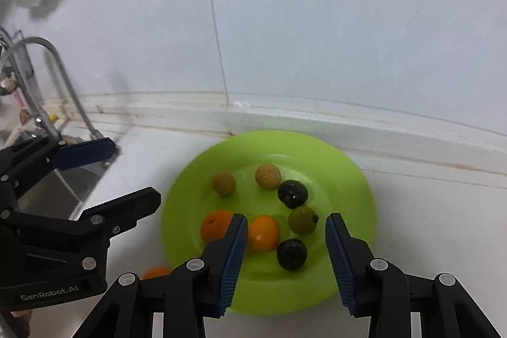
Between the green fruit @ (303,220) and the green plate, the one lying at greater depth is the green fruit.
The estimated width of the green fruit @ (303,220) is 27 mm.
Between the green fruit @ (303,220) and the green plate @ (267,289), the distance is 70 mm.
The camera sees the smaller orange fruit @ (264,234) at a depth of 195 mm.
